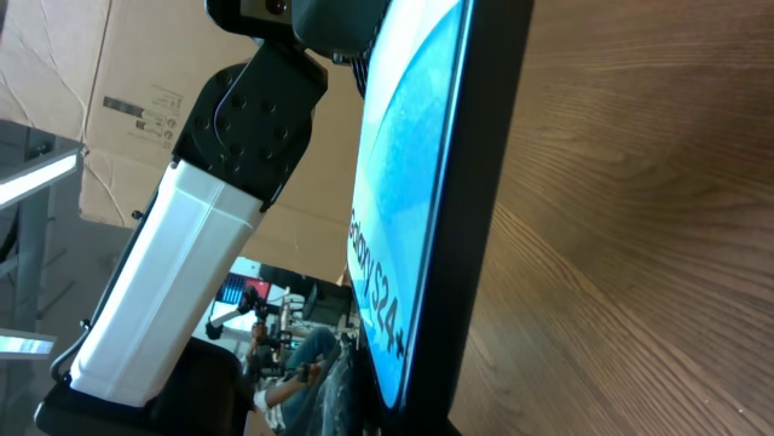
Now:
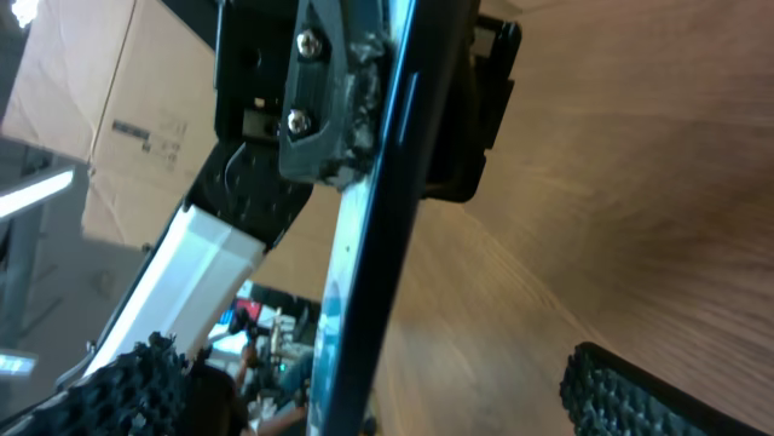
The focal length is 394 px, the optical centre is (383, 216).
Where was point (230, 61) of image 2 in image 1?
moved
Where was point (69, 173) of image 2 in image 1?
[73, 157]
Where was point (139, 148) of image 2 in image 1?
[133, 126]
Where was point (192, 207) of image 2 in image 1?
moved
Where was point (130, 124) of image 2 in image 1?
[121, 101]
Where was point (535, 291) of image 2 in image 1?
[556, 266]
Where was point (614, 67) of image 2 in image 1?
[647, 16]
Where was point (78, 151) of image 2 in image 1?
[69, 131]
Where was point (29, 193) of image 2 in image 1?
[35, 176]
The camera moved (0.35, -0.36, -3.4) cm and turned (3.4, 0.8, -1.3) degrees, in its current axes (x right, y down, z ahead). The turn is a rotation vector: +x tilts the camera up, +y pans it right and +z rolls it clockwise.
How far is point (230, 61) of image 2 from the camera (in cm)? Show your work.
Match in image 1: it moved, so can't triangulate
Depth ≈ 13.2 cm
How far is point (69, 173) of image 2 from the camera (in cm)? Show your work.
Match in image 1: (73, 157)
Lens distortion: small
Corrected for the turn = (73, 157) rotated by (-3.4, -0.8, 1.3) degrees = (68, 173)
Shift in x = 68 - 69 = -1 px, too small to triangulate
Depth ≈ 338.8 cm
